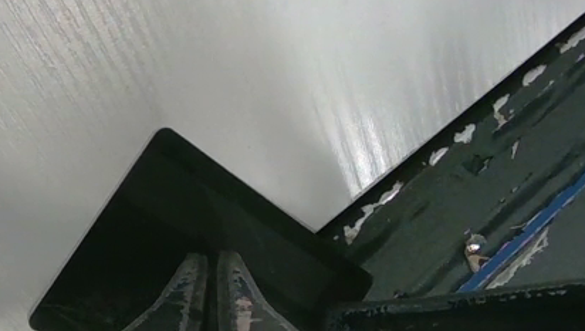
What's the distance from my viewpoint to the spot at pixel (88, 57), in centimetres? Just the number.
Answer: 11.8
Could you work out the distance between the spot at pixel (465, 191) and the spot at pixel (570, 250), in centimetres? Just the number.
Answer: 7.9
The spot at pixel (158, 307) — depth, in centimetres? Just the number.
Answer: 10.3
Is the spot at pixel (242, 154) less than 9 cm away from where the picture was taken? Return a boolean.
Answer: False
Need the farther of the spot at pixel (570, 250) and the spot at pixel (33, 23) from the camera.
Answer: spot at pixel (570, 250)
i need the depth for the spot at pixel (497, 141)
(Unit: centimetres) Just the number.
Answer: 21.1
distance camera the spot at pixel (465, 191)
(Unit: centimetres) Just the number.
Answer: 20.9
